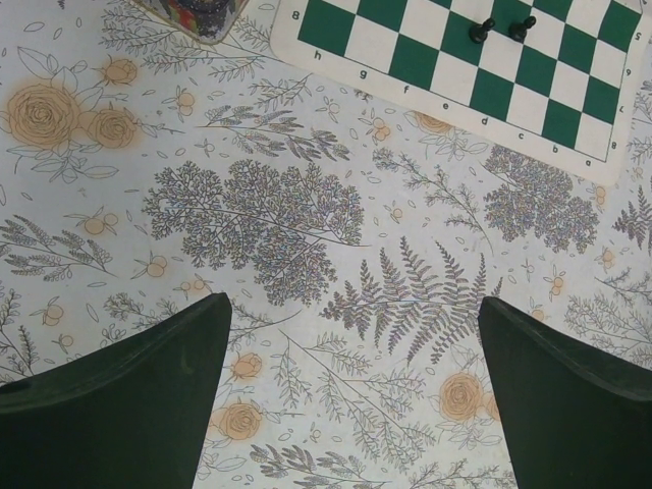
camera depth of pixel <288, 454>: 32 centimetres
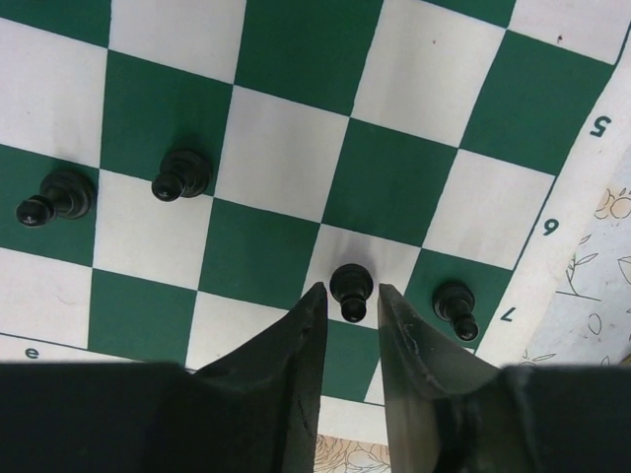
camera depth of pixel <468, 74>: 13 centimetres
